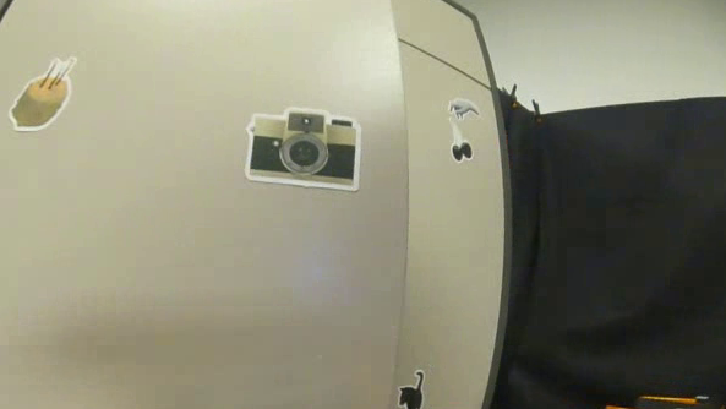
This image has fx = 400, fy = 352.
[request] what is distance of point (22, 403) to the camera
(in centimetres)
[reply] 9.9 centimetres
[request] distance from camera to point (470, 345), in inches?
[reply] 14.7 inches
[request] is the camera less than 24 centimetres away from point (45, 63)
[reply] Yes
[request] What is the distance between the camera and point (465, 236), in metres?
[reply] 0.387 metres
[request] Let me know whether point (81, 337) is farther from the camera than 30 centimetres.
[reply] No
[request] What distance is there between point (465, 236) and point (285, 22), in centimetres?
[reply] 28.2 centimetres
